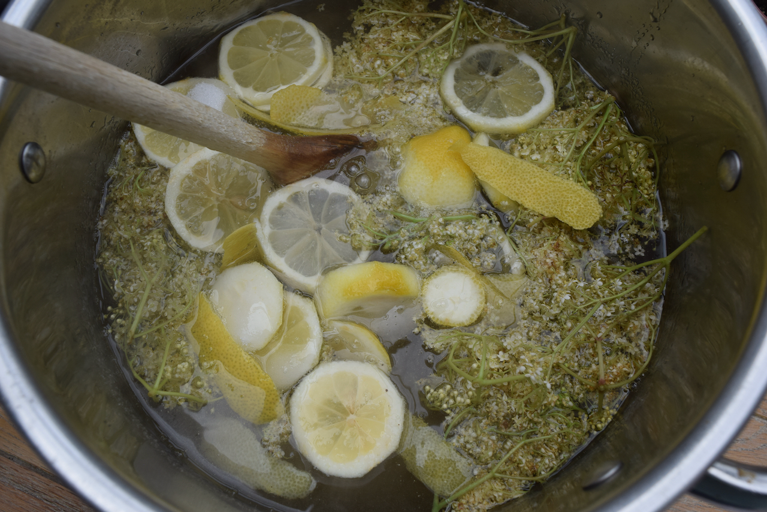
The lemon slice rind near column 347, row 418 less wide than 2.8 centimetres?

no

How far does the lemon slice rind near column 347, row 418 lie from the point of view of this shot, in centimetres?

~25.6 centimetres

